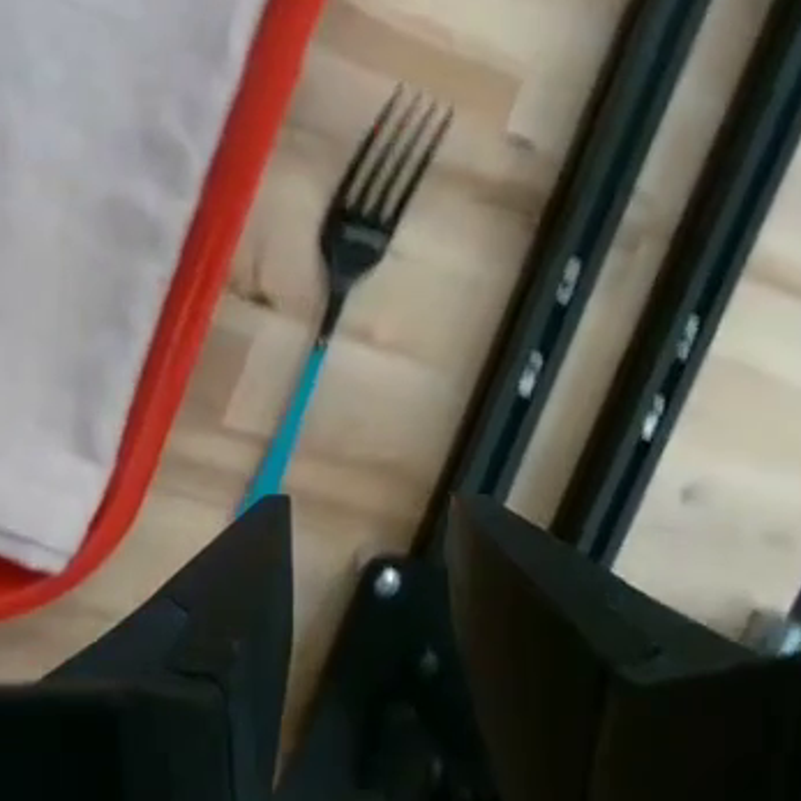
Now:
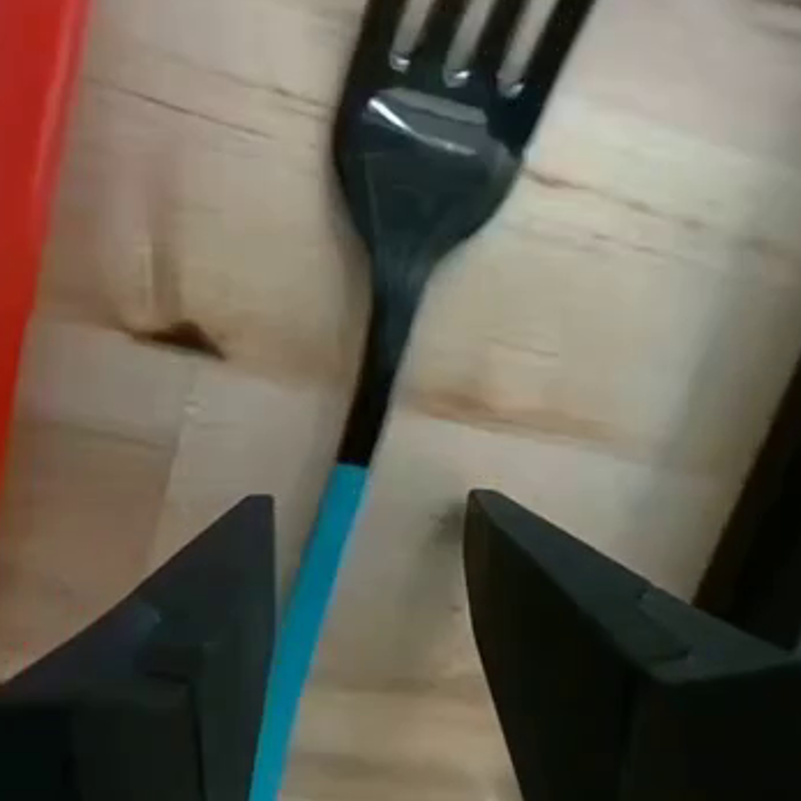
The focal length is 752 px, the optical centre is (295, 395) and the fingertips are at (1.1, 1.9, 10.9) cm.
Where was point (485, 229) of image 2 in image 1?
[374, 269]
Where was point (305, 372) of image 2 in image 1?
[303, 317]
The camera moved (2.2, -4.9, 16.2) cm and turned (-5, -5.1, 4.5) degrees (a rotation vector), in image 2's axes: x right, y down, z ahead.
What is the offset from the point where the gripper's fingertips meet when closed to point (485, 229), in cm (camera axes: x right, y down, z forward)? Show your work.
In image 1: (374, 269)
Lens distortion: small
Without the rotation = (374, 269) rotated by (5, 5.1, -4.5) degrees = (432, 190)
Shift in x = 432 - 485 = -53 px
Pixels from centre = 432 - 295 = 137 px
Depth = (focal length · move right - pixels from centre · move ahead) / shift = (752 · 2.2 - 137 · 16.2) / (-53) = (1654.4 - 2219.4) / (-53) = -565 / (-53) = 10.7 cm
Right of the camera = (x - centre x) · depth / focal length = (485 - 295) · 10.7 / 752 = 2.7 cm
Down from the camera = (y - centre y) · depth / focal length = (229 - 395) · 10.7 / 752 = -2.4 cm
Offset = (right, down, depth) - fingertips = (2.7, -2.4, 10.7) - (1.1, 1.9, 10.9) = (1.6, -4.3, -0.2) cm
Would closing now pinch that exact spot? no
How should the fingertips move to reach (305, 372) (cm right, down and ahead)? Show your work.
In image 1: (303, 317)
Lens distortion: small
Without the rotation = (303, 317) rotated by (5, 5.1, -4.5) degrees = (362, 246)
Shift in y = 246 - 372 = -126 px
Pixels from centre = 246 - 395 = -149 px
Depth = (focal length · move down - pixels from centre · move ahead) / shift = (752 · (-4.9) - (-149) · 16.2) / (-126) = (-3684.8 - (-2413.8)) / (-126) = -1271 / (-126) = 10.1 cm
Right of the camera = (x - centre x) · depth / focal length = (305 - 295) · 10.1 / 752 = 0.1 cm
Down from the camera = (y - centre y) · depth / focal length = (372 - 395) · 10.1 / 752 = -0.3 cm
Offset = (right, down, depth) - fingertips = (0.1, -0.3, 10.1) - (1.1, 1.9, 10.9) = (-1.0, -2.2, -0.8) cm
Would closing now pinch that exact spot? no
